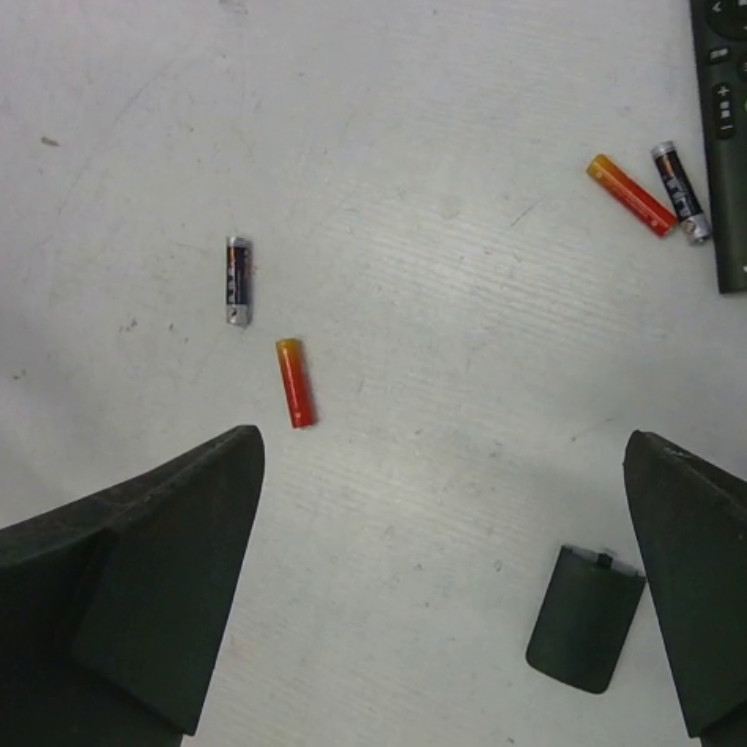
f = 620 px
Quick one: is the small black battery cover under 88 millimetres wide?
yes

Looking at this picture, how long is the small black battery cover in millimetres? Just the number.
60

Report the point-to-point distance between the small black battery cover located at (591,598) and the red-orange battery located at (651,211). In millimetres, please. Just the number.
164

